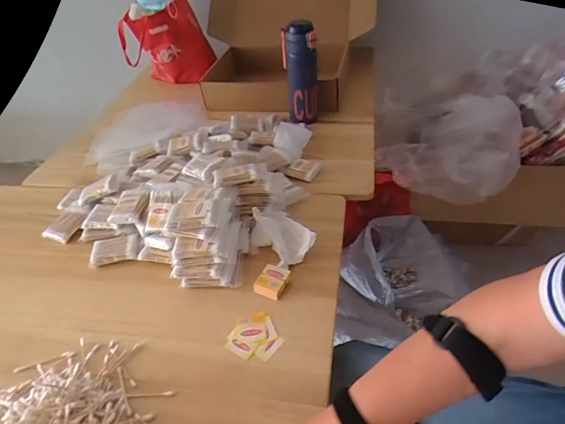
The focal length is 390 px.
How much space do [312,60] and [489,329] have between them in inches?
27.04

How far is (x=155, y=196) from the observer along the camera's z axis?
669 mm

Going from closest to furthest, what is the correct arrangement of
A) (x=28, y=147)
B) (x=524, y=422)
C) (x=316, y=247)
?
1. (x=524, y=422)
2. (x=316, y=247)
3. (x=28, y=147)

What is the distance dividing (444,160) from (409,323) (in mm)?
429

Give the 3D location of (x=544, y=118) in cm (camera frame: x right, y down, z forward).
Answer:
(66.7, -23.7, 99.3)

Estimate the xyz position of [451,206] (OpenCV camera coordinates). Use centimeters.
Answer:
(43.6, -1.5, 100.5)

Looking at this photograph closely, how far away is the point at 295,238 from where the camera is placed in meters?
0.635

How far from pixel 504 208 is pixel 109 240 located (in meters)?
0.936

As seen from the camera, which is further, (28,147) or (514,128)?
(28,147)

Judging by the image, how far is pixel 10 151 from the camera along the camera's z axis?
1880 mm

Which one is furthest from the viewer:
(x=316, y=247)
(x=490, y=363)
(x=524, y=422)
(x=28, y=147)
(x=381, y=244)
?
(x=28, y=147)

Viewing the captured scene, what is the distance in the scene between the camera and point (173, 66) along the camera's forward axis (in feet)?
3.844

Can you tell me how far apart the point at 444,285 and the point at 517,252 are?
446mm

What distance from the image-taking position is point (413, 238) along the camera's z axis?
38.83 inches

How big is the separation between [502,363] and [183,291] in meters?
0.432

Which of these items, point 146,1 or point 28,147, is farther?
point 28,147

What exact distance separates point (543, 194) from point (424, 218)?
295 mm

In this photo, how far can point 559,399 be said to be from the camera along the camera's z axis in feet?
1.352

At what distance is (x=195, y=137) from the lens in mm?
845

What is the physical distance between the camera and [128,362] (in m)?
0.519

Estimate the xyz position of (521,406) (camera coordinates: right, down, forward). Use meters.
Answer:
(0.250, 0.204, 0.409)

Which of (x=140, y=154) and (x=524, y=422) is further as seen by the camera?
(x=140, y=154)

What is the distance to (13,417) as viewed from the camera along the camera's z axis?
0.424 metres
